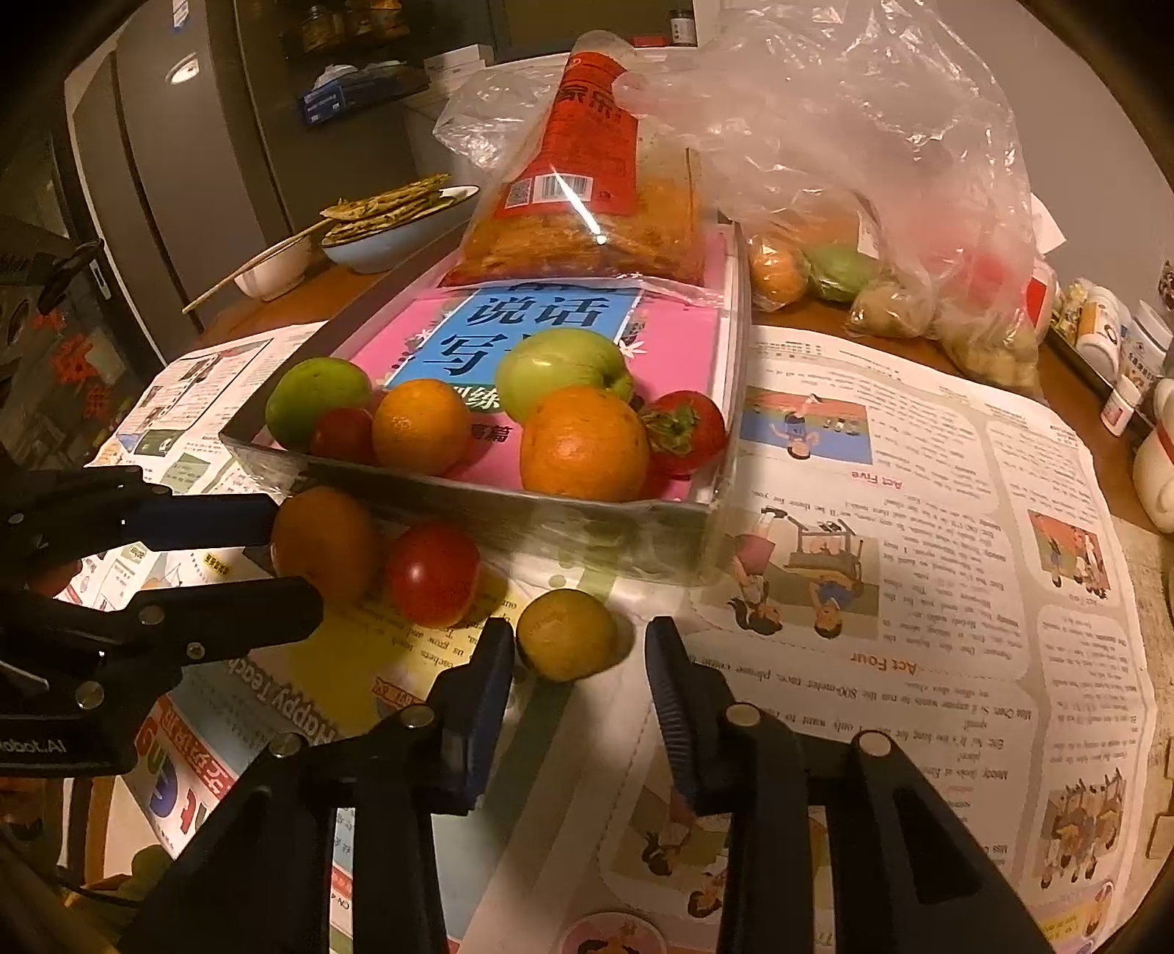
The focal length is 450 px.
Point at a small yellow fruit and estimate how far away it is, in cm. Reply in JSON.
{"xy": [569, 637], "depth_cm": 11.3}
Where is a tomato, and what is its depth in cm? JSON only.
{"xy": [434, 564], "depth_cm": 12.4}
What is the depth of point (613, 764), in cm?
10.8
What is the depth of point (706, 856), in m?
0.089
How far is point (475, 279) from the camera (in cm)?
27.0
